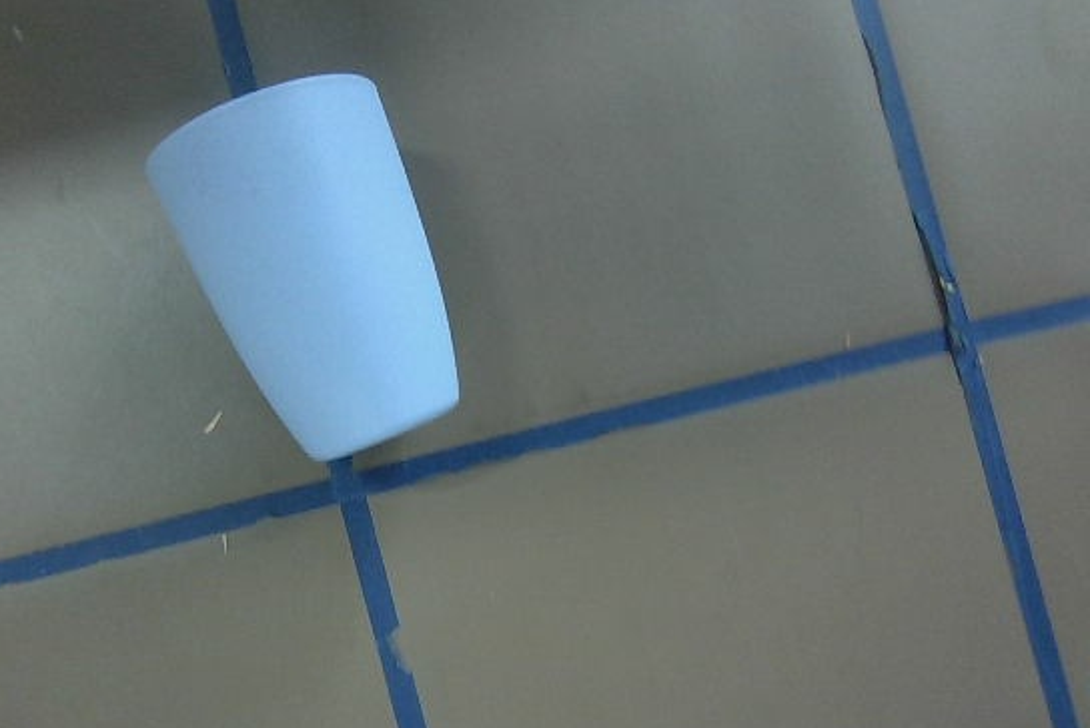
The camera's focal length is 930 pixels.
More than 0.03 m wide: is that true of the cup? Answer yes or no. Yes.
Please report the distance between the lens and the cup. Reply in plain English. Somewhere near 0.273 m.
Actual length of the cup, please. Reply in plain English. 0.106 m, roughly.
